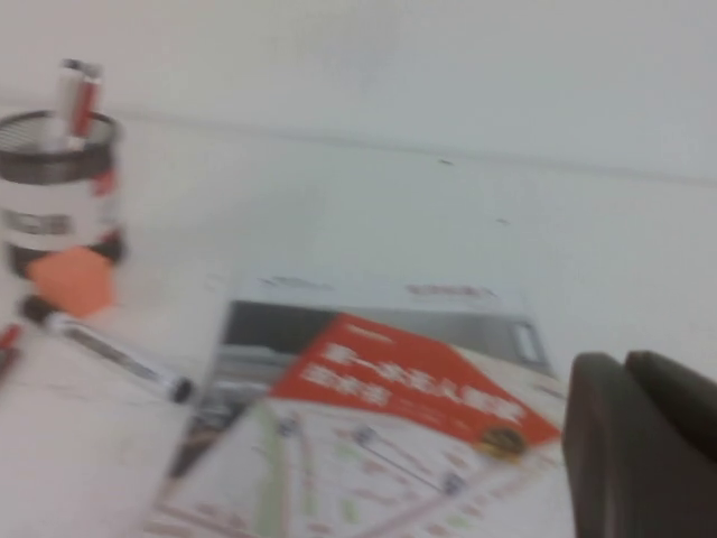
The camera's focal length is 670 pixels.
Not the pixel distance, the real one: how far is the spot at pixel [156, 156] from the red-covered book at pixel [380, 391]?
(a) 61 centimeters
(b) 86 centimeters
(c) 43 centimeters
(c) 43 centimeters

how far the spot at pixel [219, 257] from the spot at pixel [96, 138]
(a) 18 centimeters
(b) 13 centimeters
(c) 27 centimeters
(b) 13 centimeters

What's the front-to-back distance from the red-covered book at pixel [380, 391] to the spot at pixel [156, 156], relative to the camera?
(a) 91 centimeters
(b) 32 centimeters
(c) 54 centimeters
(b) 32 centimeters

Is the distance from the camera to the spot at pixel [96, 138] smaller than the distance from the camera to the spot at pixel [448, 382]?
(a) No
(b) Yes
(a) No

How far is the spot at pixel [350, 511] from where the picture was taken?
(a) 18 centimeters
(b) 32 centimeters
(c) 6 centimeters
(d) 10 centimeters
(b) 32 centimeters

